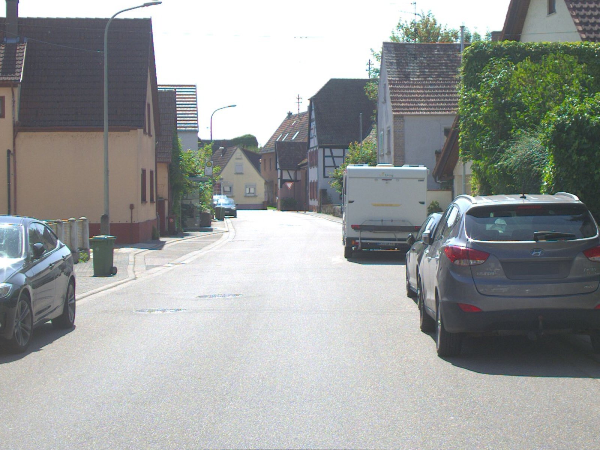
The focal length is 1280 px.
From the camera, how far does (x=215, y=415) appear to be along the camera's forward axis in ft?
31.4

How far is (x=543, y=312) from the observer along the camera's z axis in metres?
12.2

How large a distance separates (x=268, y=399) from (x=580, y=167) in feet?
31.1

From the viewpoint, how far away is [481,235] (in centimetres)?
1253

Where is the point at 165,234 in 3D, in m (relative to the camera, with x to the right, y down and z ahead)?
(-5.66, 0.42, 53.93)

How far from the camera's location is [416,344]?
14407 millimetres

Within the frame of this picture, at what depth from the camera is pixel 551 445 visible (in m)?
8.50

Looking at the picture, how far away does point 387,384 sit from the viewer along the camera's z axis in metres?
11.3

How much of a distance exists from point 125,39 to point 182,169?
10.4 meters

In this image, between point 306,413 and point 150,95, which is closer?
point 306,413

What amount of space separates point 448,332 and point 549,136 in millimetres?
10752

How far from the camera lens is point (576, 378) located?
1159 centimetres

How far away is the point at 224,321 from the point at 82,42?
3583 cm

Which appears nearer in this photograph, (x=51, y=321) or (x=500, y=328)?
(x=500, y=328)

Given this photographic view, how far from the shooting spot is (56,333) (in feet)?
53.3

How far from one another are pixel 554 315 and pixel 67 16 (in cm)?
4260

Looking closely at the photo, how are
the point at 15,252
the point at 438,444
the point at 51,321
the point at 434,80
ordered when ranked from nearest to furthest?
the point at 438,444
the point at 15,252
the point at 51,321
the point at 434,80

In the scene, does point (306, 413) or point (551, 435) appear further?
point (306, 413)

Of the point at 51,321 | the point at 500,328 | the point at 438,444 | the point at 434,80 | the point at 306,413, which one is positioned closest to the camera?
the point at 438,444

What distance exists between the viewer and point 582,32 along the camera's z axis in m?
37.9

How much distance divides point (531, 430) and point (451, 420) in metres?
0.64

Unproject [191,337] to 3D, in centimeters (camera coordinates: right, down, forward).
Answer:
(-131, 134, 1550)

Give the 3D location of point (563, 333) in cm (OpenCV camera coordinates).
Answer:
(255, 105, 1248)
